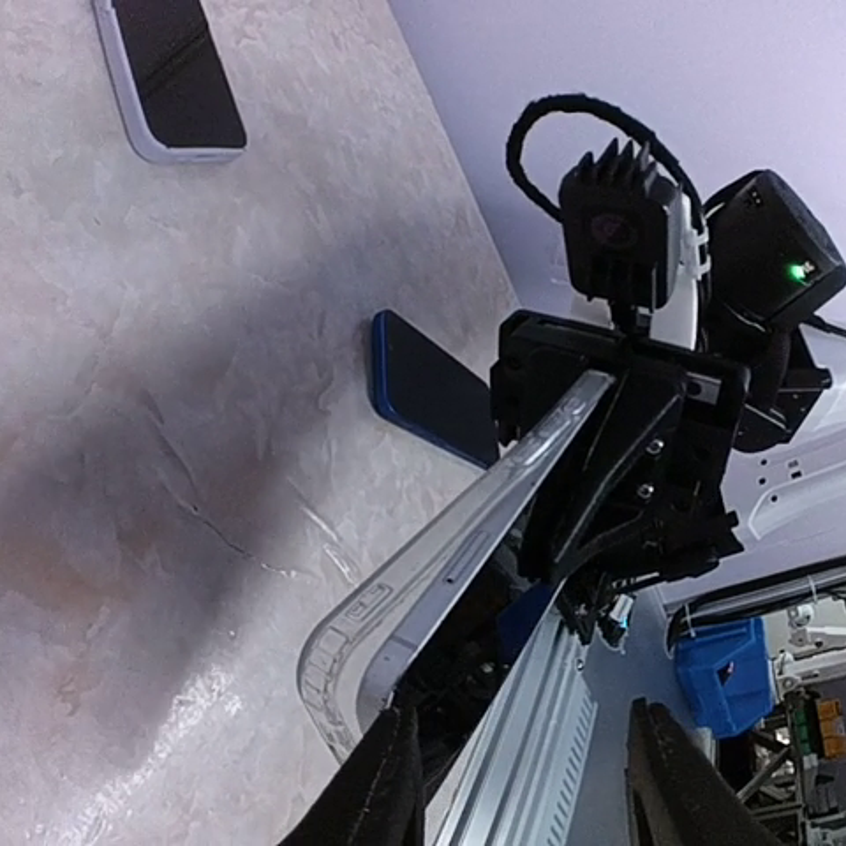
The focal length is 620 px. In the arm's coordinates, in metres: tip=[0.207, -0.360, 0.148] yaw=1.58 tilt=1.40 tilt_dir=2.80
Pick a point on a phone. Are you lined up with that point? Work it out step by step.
Phone: at (164, 62)
Spot straight below the gripper: (107, 743)
Gap right in the image ≈ -0.120 m (measured parallel to the ground, though from here the point appears right of the landing spot)
Gap up in the image ≈ 0.255 m
Image right, in the arm's axes = (cos(yaw), sin(yaw)) = (cos(1.58), sin(1.58)) = (-0.009, 1.000)
Image up, in the arm's axes = (-sin(yaw), cos(yaw)) = (-1.000, -0.009)
Move = gap right × image right + gap up × image up = -0.120 × (-0.009, 1.000) + 0.255 × (-1.000, -0.009) = (-0.254, -0.122) m
Target = tip + move = (0.207, -0.360) + (-0.254, -0.122) = (-0.047, -0.482) m
Length of the move = √((-0.254)² + (-0.122)²) = 0.282 m
Lined up (within 0.02 m)? 0.282 ≥ 0.02, so no
